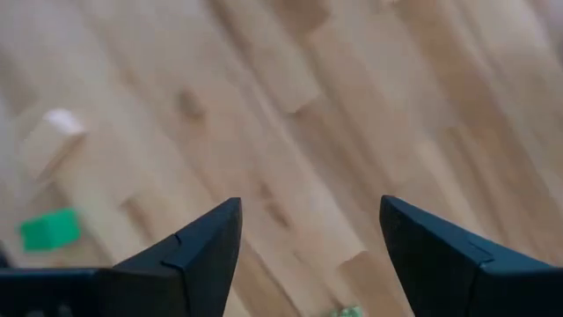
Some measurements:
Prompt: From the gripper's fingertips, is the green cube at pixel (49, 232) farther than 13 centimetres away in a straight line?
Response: Yes.

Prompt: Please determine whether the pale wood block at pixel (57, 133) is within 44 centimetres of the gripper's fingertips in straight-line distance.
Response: Yes.

